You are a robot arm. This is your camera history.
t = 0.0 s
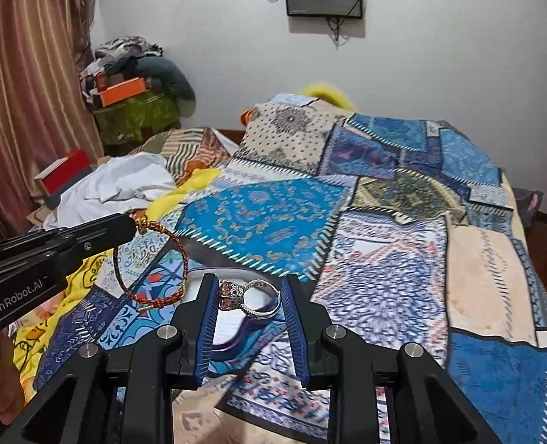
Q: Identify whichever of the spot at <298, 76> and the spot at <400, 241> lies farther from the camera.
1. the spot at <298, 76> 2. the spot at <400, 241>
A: 1
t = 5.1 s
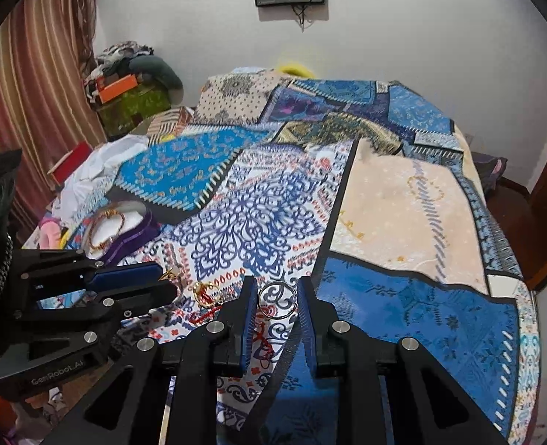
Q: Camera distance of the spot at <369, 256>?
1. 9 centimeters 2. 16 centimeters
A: 2
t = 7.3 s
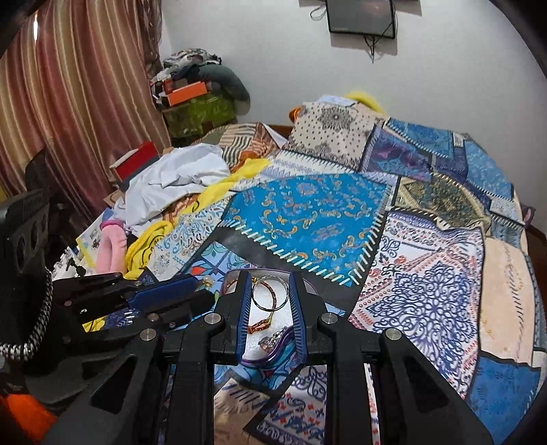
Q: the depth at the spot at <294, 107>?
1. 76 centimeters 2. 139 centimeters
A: 2
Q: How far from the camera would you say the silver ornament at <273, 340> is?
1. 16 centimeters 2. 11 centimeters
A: 1
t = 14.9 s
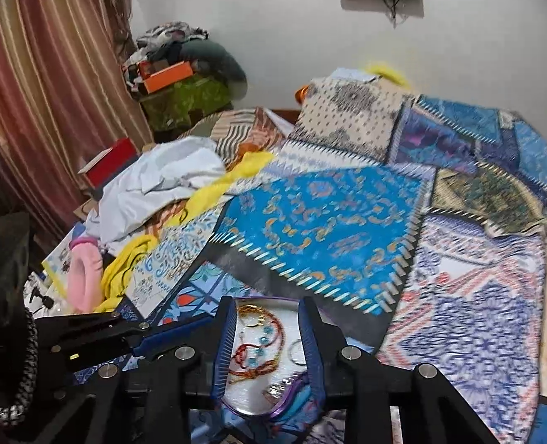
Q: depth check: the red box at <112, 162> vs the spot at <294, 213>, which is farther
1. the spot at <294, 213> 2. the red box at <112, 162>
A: 2
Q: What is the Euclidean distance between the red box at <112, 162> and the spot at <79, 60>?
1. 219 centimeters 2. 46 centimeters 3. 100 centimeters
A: 3
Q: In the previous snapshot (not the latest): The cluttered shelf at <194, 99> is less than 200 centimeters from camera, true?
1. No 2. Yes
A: 2
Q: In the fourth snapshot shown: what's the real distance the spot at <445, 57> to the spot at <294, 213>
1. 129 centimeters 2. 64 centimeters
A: 1
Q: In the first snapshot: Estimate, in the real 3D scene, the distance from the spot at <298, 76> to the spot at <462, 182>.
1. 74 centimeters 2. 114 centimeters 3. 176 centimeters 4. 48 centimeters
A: 2
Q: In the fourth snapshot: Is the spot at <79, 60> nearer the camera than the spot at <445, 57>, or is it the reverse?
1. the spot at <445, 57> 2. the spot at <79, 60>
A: 1
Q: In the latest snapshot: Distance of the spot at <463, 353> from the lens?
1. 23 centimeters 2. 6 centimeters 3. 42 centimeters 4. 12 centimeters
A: 4
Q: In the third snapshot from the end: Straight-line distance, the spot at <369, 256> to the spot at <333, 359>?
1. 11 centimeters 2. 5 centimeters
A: 1
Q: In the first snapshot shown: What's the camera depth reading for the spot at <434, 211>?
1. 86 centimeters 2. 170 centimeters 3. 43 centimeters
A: 3
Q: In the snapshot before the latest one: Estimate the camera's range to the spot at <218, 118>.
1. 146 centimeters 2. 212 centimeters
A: 1
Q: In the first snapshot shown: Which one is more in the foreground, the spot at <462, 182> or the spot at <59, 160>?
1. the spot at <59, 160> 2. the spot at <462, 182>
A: 2
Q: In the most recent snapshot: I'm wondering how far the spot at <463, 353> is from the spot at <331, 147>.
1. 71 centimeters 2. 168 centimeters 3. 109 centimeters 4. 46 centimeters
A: 4
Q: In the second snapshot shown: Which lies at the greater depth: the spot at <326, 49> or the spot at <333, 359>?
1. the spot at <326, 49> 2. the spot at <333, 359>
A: 1
